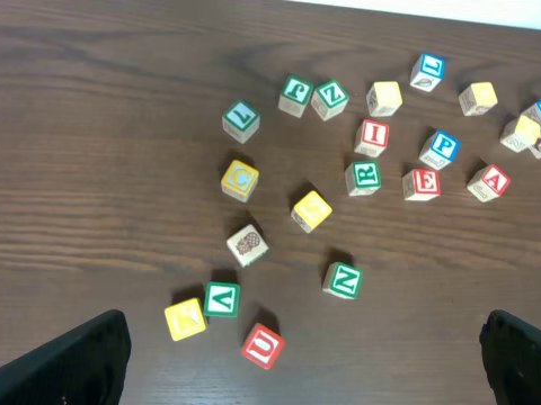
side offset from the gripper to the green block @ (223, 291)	left 2.9 inches
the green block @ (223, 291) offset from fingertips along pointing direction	7.9 inches
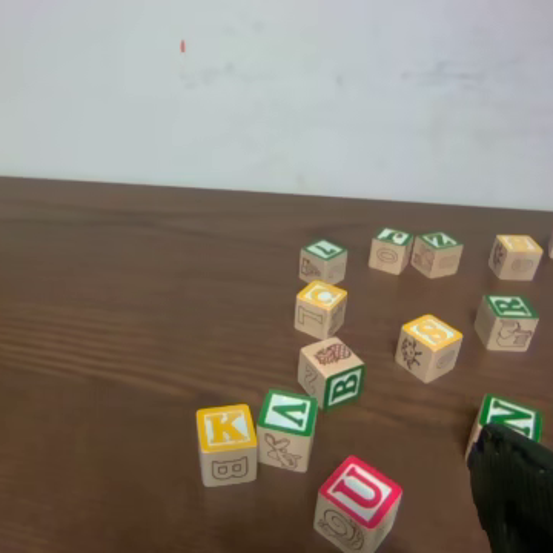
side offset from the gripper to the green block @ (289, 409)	right 1.5 inches
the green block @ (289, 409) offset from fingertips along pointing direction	5.9 inches
